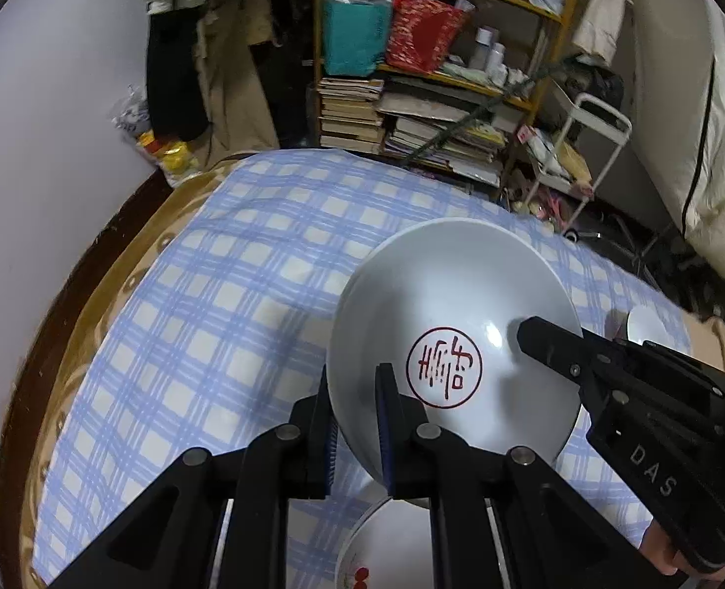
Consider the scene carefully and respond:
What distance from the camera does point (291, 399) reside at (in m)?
0.24

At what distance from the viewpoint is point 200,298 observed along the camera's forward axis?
0.954 ft

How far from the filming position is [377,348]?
131 millimetres

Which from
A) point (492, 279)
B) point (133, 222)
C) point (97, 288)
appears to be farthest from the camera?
point (133, 222)

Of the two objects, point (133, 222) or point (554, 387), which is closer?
point (554, 387)

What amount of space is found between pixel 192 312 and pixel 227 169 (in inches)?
10.62

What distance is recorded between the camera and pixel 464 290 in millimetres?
144

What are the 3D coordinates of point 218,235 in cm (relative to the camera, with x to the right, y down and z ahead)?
(-17.4, -7.2, 33.7)

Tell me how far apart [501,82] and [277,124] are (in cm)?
74.6

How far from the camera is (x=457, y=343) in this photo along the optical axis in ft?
0.48

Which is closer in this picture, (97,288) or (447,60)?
(97,288)

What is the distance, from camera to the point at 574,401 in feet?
0.36

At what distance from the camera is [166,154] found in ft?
2.54

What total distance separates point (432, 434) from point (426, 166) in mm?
1079

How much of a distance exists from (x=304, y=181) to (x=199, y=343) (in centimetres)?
25.5

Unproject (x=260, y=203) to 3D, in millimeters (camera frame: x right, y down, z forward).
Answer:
(-132, -119, 371)

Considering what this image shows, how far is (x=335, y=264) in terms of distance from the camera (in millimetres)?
325
